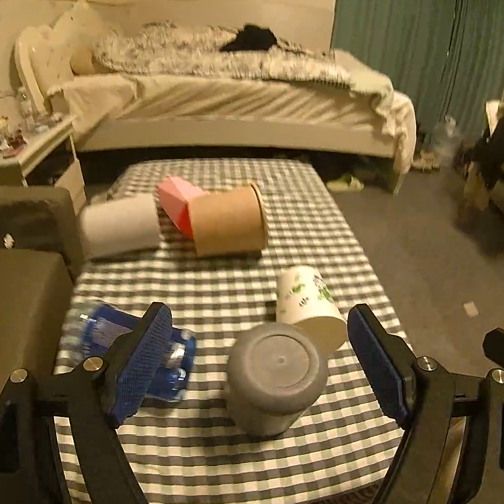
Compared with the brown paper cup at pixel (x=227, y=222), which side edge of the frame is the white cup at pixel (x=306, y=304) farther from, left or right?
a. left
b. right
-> a
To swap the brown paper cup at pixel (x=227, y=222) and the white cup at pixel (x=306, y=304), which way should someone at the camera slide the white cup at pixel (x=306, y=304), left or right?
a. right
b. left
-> b
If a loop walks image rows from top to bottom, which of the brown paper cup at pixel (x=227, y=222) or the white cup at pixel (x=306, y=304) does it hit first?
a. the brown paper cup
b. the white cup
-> a
